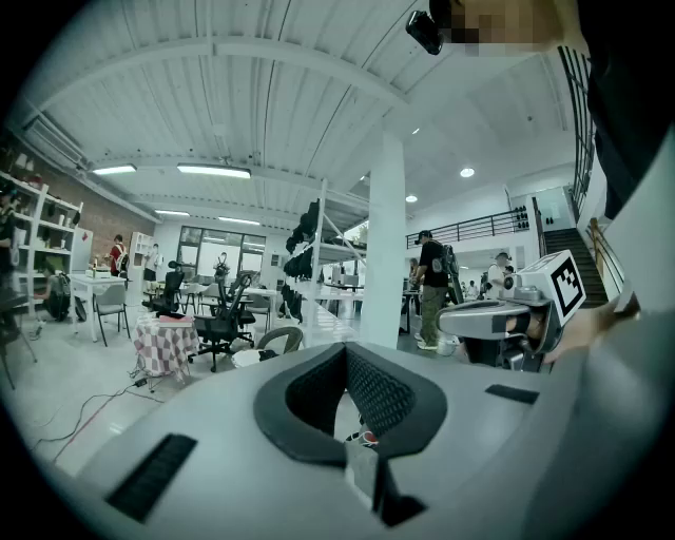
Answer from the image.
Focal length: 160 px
Input: what depth is point (x=244, y=308) at
(Unit: m)
Output: 1.93
Input: What's the z-distance of point (x=217, y=164) from the camera (m)?
Output: 1.91
Input: Does point (x=370, y=326) lie farther from the camera than point (x=223, y=168)?
Output: no
Input: Compute the depth of point (x=261, y=293) in camera coordinates. (Unit: m)
Output: 2.57
Input: Less than 2 m from the camera: is that where point (x=256, y=206) is?
Output: no
